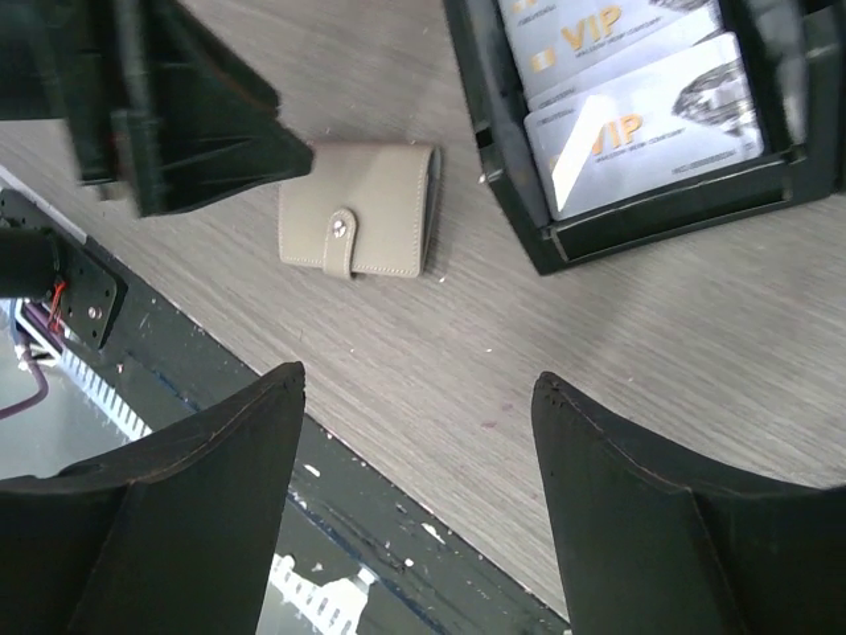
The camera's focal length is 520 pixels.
(1) Looking from the card holder located at <357, 217> in the image, is the black tray located at <780, 32> up or down?
Solution: Up
(2) fingertips to the left of the black tray located at <780, 32>?
Solution: Yep
(3) Which direction, right or left, gets the black tray located at <780, 32> over to the card holder located at <357, 217>?
Solution: Left
